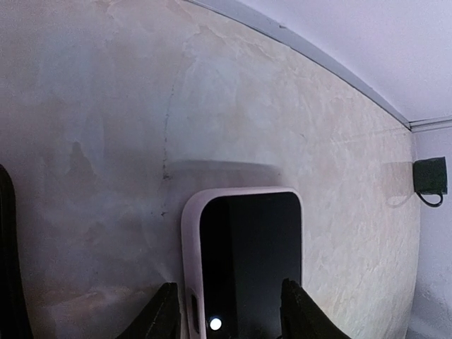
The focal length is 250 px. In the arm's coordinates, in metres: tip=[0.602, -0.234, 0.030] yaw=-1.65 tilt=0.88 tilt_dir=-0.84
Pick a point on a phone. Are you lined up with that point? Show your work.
Phone: at (242, 232)
Going straight down, the gripper lands at: (222, 290)
Error right in the picture ≈ 0.011 m
Error up in the picture ≈ 0.024 m
Picture right, in the arm's axes = (cos(yaw), sin(yaw)) = (cos(-1.65), sin(-1.65)) = (-0.079, -0.997)
Picture up, in the arm's axes = (-sin(yaw), cos(yaw)) = (0.997, -0.079)
Move = error right · picture right + error up · picture up = 0.011 · (-0.079, -0.997) + 0.024 · (0.997, -0.079) = (0.023, -0.013) m
Target = tip + move = (0.602, -0.234) + (0.023, -0.013) = (0.625, -0.247) m
Distance to move = √(0.023² + (-0.013)²) = 0.026 m
Lined up (within 0.02 m)? 0.026 ≥ 0.02, so no
